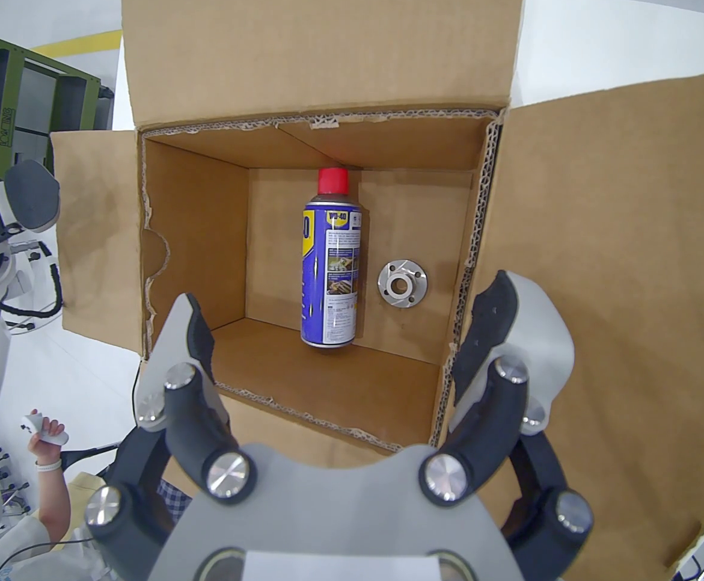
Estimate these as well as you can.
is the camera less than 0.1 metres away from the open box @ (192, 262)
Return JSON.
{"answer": false}
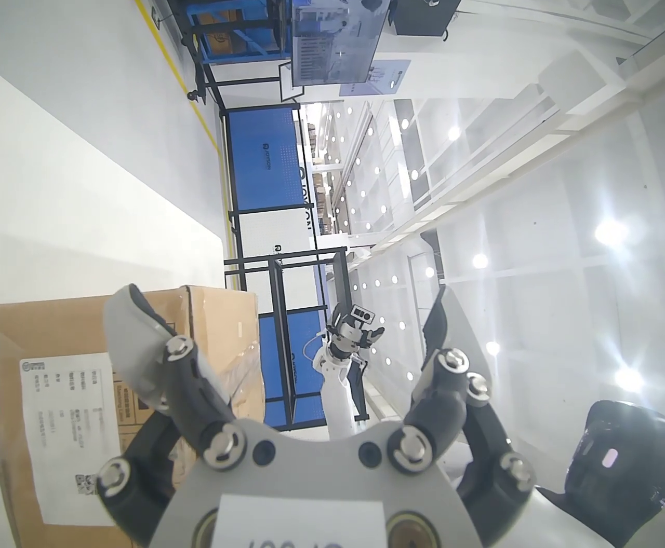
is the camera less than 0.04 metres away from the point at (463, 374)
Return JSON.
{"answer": false}
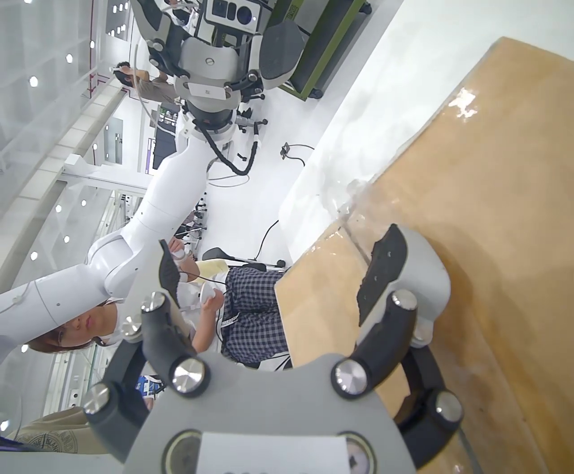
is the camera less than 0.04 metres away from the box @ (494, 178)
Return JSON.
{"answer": false}
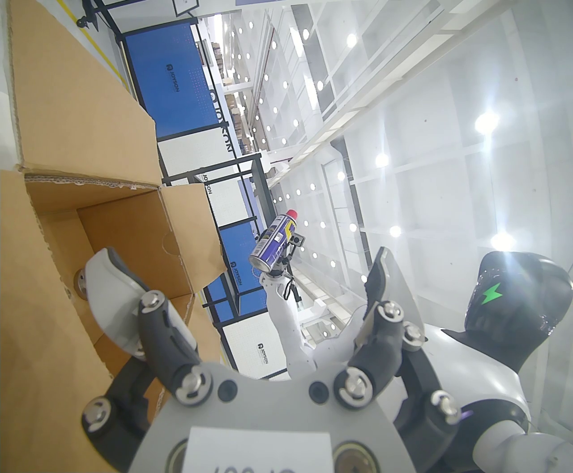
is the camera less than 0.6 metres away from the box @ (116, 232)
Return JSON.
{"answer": true}
